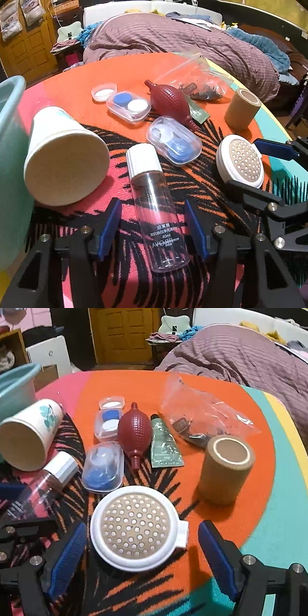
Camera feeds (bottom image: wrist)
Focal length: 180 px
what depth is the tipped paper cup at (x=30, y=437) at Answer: ~16.5 centimetres.
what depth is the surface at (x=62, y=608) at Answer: ~9.3 centimetres.
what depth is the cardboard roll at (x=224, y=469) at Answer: ~12.6 centimetres.
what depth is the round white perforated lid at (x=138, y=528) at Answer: ~11.8 centimetres.
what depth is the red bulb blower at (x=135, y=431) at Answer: ~18.9 centimetres.
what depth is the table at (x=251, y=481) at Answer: ~17.4 centimetres.
